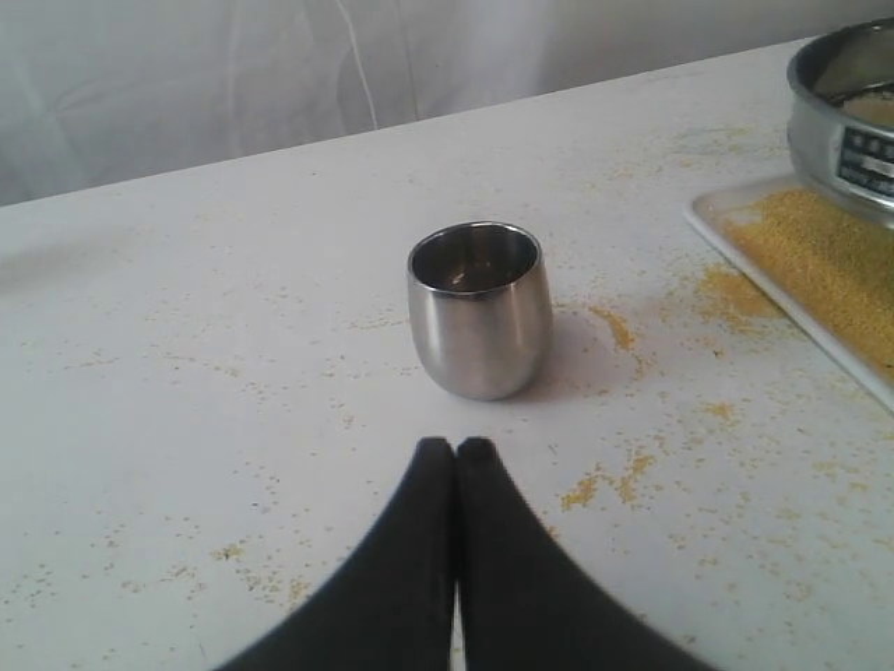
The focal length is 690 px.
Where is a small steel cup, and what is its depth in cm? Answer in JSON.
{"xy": [492, 336], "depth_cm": 31.6}
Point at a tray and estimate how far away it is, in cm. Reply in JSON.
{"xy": [706, 213], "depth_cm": 48.0}
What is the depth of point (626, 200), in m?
0.511
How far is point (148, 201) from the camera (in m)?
0.614
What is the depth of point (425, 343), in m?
0.335
